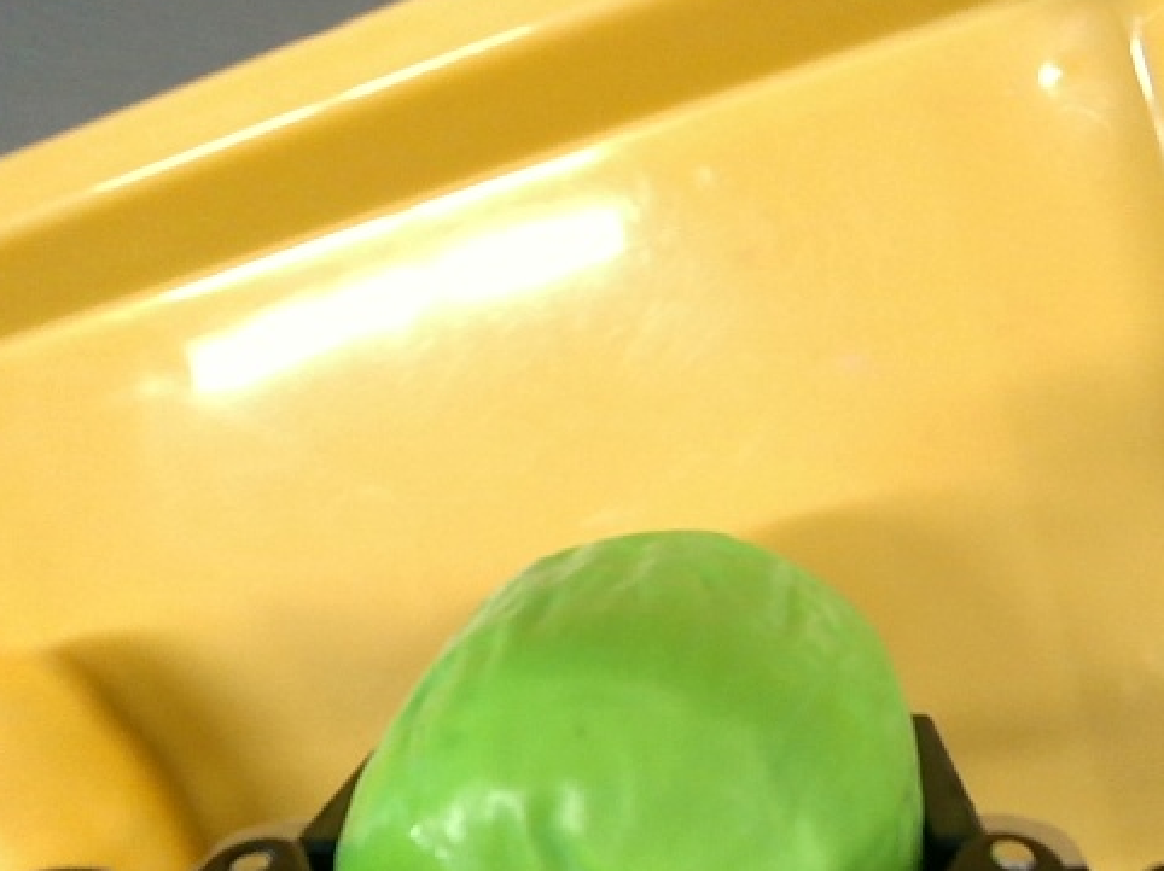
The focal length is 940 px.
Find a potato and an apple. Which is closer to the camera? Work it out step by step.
Potato: at (15, 792), depth ≈ 18.4 cm
Apple: at (643, 782), depth ≈ 9.9 cm
Comparison: 9.9 < 18.4
Closer to the camera: apple
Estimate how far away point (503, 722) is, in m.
0.102
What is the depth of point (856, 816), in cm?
10.4
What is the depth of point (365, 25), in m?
0.159
